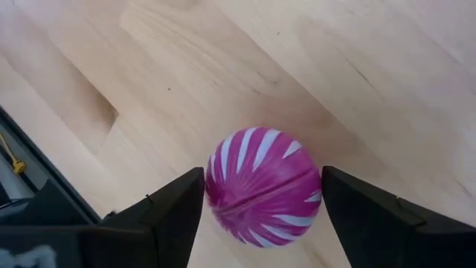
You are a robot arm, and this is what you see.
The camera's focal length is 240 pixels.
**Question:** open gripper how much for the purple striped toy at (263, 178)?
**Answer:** 50 millimeters.

